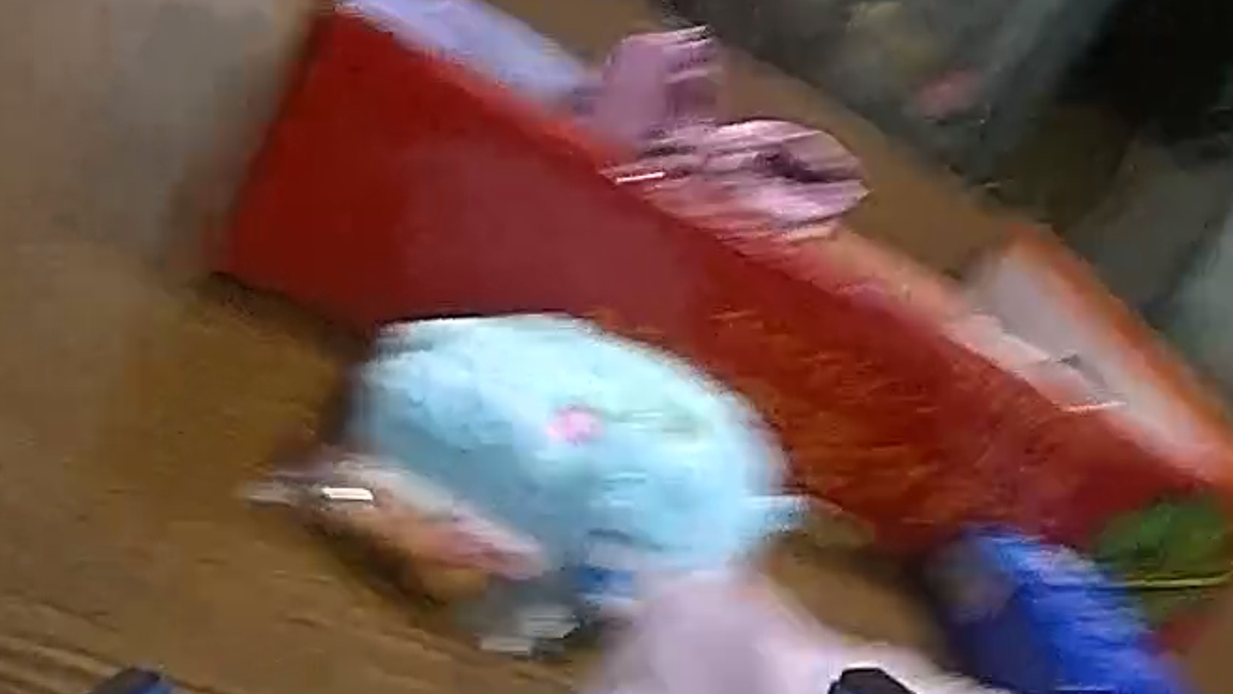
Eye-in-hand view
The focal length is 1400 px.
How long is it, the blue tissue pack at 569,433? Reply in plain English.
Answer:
Tip to tip, the blue tissue pack at 569,433 measures about 8.5 centimetres.
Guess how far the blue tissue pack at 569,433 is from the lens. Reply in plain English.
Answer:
The blue tissue pack at 569,433 sits 26.2 centimetres from the camera.
